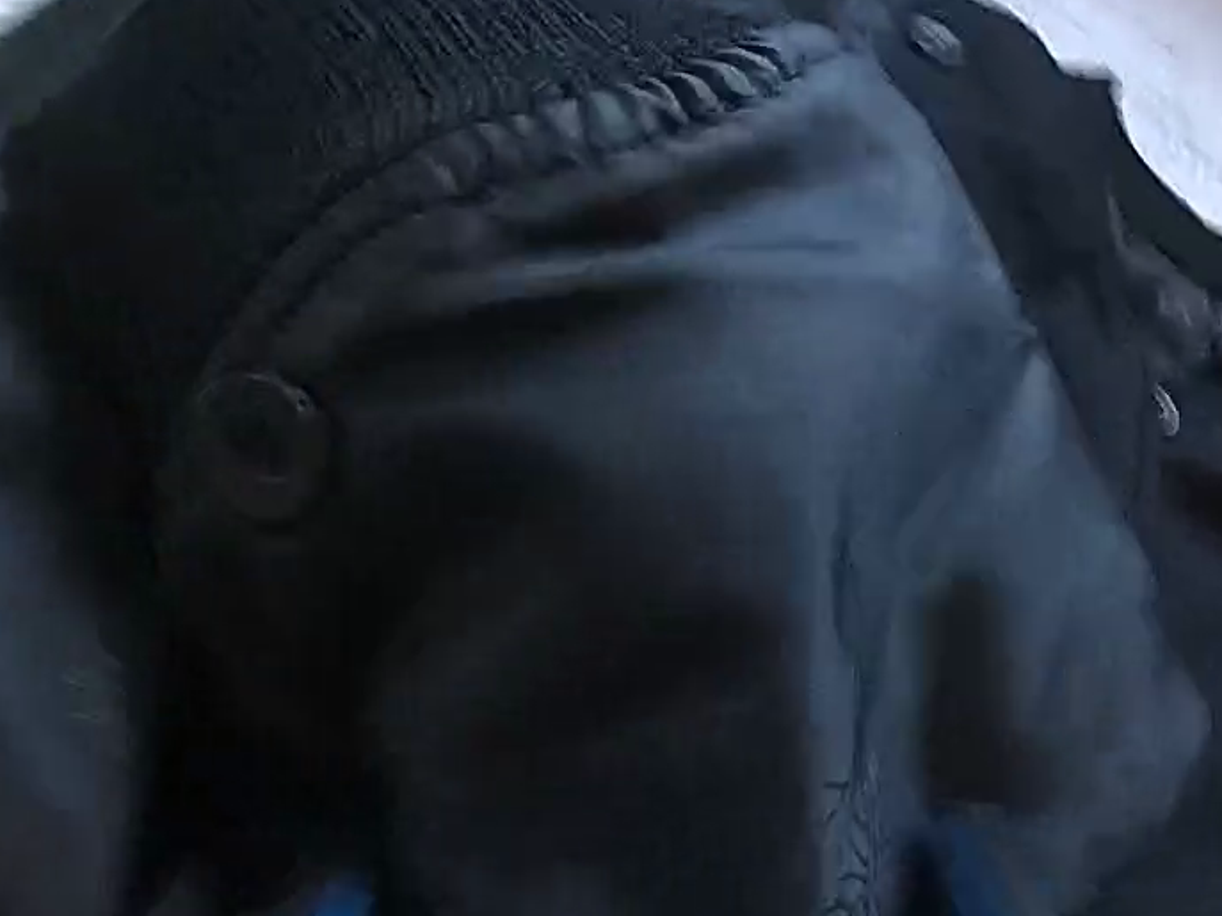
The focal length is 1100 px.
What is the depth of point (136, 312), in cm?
10.7
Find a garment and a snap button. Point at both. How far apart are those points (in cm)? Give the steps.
Garment: at (562, 401), depth ≈ 9.0 cm
Snap button: at (267, 441), depth ≈ 9.5 cm
Gap in the image plane ≈ 2.8 cm
Depth gap = 9.5 − 9.0 = 0.5 cm
Total distance = √(gap in the image plane² + depth gap²) = √(2.8² + 0.5²) = 2.8 cm
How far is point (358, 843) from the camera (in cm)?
10.4
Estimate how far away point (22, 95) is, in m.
0.131
